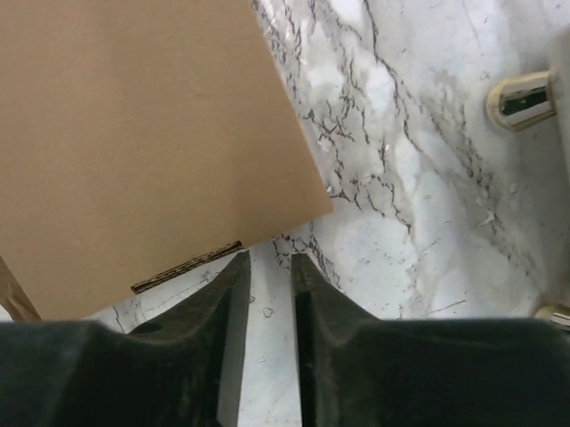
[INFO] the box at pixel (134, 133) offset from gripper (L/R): Left by 2.1 in
